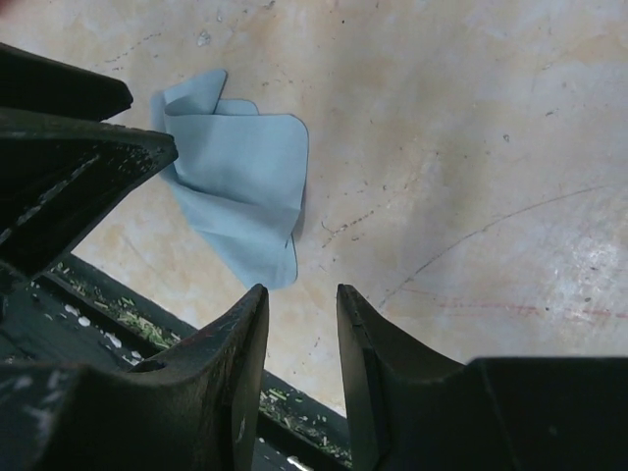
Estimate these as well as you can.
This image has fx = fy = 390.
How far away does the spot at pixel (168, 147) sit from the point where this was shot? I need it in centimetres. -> 16.8 cm
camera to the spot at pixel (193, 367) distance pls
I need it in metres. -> 0.072 m
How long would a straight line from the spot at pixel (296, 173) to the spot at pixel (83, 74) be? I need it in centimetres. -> 10.7 cm
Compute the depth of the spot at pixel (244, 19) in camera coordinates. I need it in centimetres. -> 19.7 cm
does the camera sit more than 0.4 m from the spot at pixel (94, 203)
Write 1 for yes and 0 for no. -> 0
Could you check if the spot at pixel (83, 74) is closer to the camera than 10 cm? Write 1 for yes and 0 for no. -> 0
